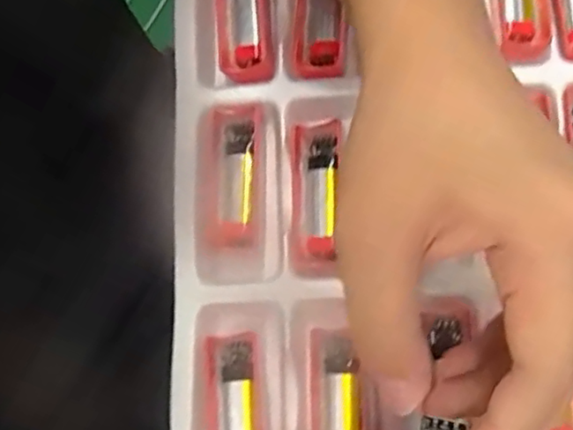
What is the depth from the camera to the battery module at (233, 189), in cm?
33.8
